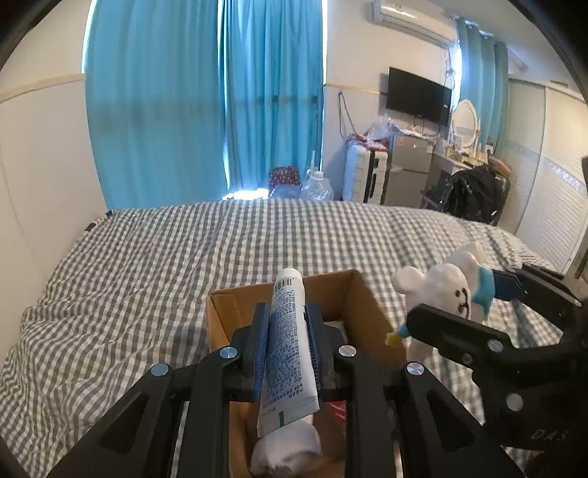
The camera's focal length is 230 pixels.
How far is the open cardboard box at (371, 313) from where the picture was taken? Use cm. 23.7 centimetres.
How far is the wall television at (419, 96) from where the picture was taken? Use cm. 141.2 centimetres.
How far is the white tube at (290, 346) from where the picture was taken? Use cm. 8.1 centimetres.
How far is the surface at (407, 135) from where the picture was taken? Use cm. 141.6 centimetres.
